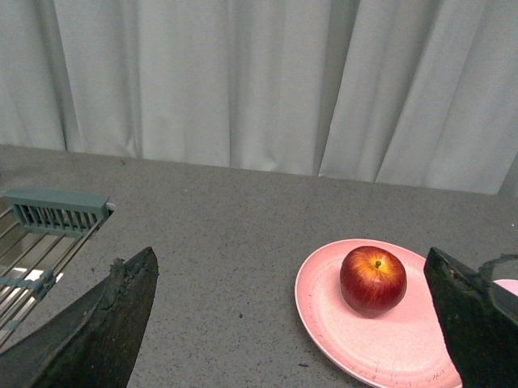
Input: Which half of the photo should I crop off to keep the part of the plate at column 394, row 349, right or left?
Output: Left
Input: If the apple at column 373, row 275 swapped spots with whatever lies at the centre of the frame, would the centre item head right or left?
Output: Right
